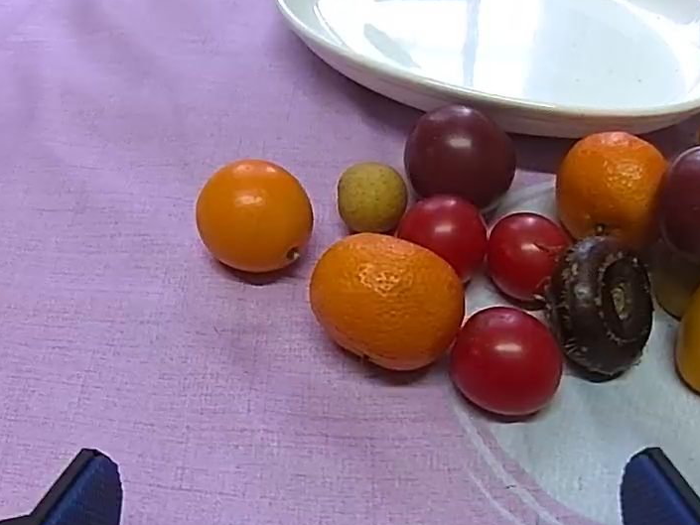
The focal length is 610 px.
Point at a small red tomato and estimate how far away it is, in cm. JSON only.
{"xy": [502, 355], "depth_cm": 16.2}
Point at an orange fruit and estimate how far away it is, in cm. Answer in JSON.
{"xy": [391, 302], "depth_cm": 16.1}
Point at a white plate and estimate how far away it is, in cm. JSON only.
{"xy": [546, 29], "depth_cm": 31.7}
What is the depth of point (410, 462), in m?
0.17
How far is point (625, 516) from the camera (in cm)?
10.9
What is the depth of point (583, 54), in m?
0.30
